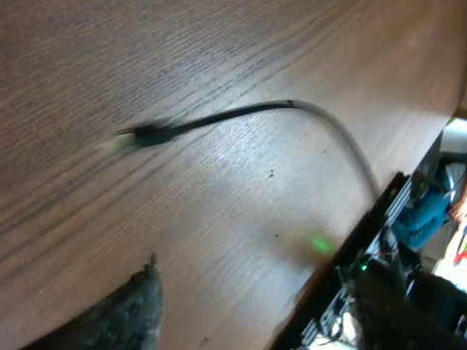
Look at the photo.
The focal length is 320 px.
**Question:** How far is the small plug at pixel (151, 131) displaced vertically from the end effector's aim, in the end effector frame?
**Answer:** 1.6 cm up

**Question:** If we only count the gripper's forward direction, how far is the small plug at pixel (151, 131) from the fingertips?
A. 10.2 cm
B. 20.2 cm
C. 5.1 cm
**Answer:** A

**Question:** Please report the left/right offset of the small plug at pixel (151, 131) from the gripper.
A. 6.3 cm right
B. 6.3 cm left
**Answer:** B

